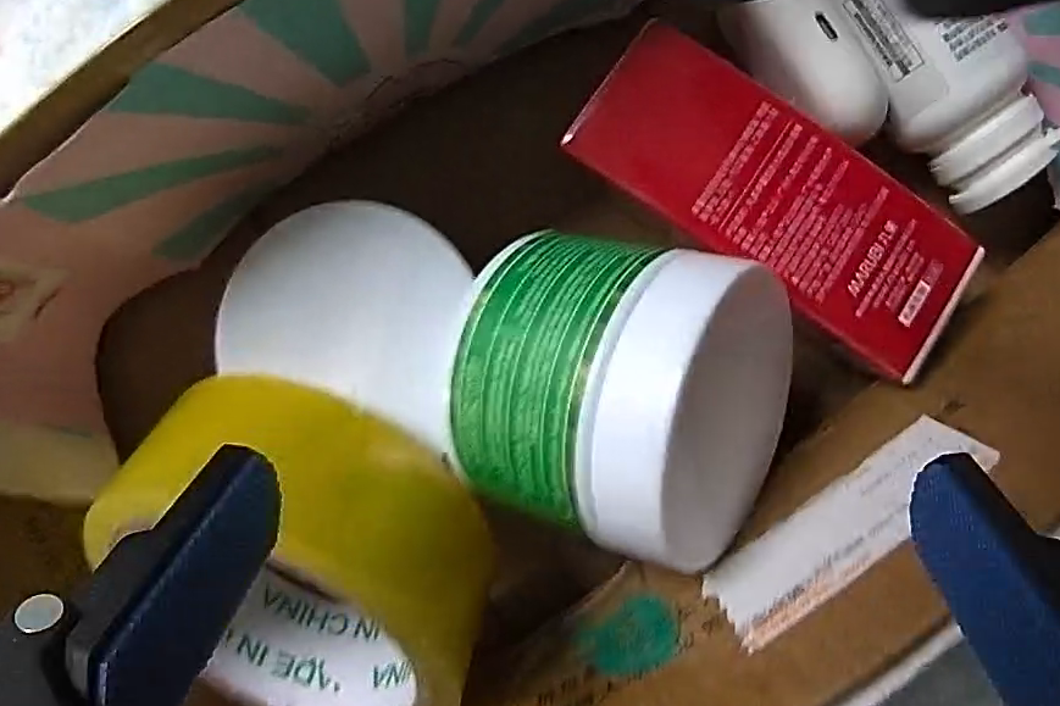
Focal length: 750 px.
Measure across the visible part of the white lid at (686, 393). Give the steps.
True size ≈ 6.3 cm
Edges: (642, 560), (723, 257)
Apparent size = √((723 − 642)² + (560 − 257)²) = 314 px
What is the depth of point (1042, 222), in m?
0.205
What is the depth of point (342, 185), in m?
0.209
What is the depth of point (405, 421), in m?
0.165
